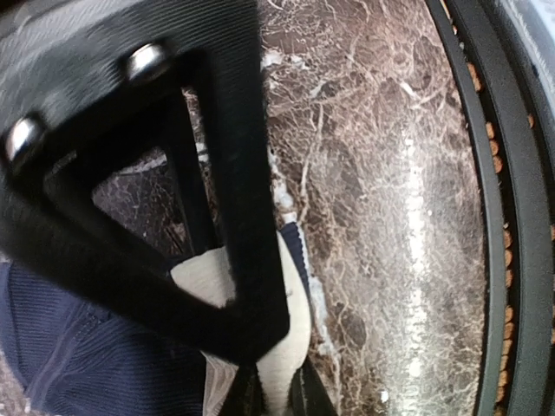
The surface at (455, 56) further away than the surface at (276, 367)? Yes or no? yes
